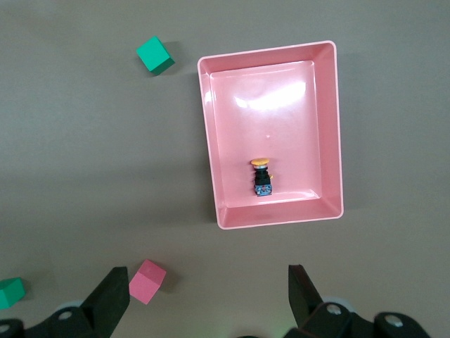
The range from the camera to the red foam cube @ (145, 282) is 600 millimetres.
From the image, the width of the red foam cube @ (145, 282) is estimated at 60 millimetres.
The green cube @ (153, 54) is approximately 50 millimetres in width.
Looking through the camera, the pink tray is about 569 millimetres away.
